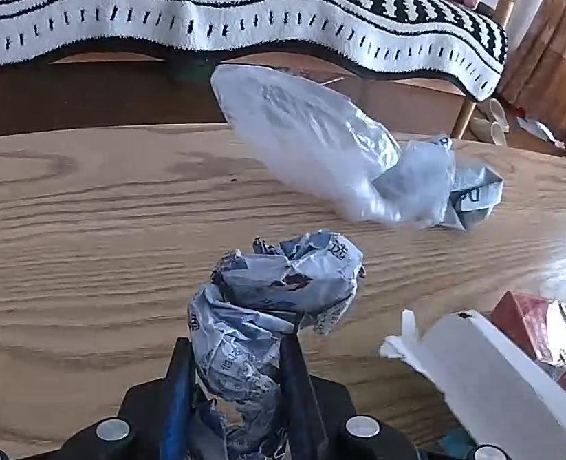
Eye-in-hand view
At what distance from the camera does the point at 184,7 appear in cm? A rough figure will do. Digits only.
71
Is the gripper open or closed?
Partly open, around an object
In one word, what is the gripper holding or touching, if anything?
Paper
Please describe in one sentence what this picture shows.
A view from above a wooden table shows a dark gripper at a crumpled piece of printed paper, with a clear plastic bag, another crumpled printed piece, a white open carton and a red box nearby, and a black-and-white patterned textile in the background.
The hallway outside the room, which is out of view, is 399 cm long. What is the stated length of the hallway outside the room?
The stated length of the hallway is 399 cm.
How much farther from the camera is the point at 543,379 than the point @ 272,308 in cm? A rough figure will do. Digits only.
4
